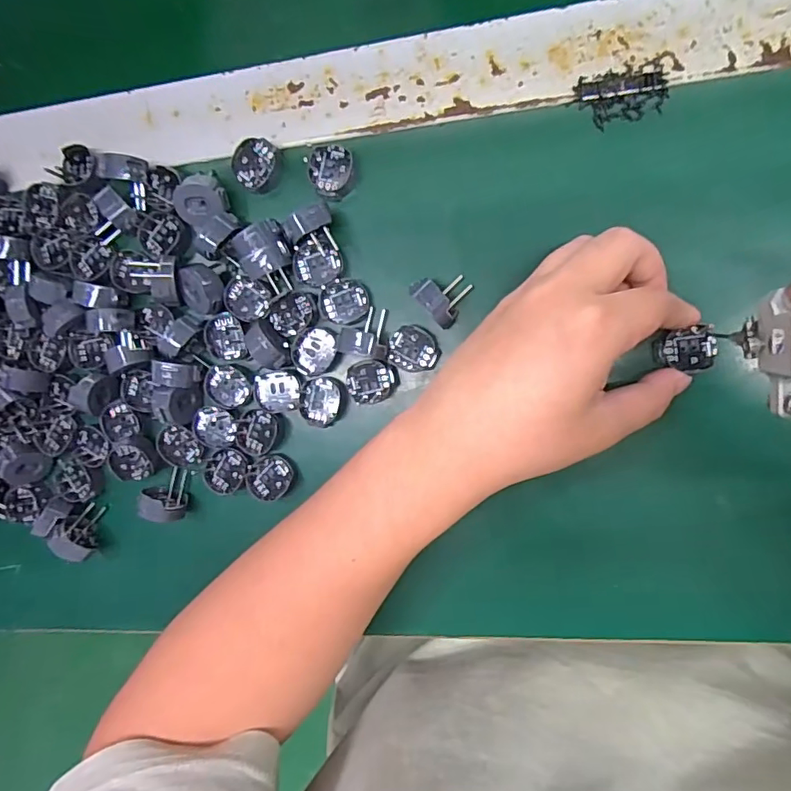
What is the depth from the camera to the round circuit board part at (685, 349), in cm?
27.6
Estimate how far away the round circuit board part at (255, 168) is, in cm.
30.7
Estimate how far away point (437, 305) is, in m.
0.276
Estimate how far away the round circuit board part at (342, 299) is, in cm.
30.9
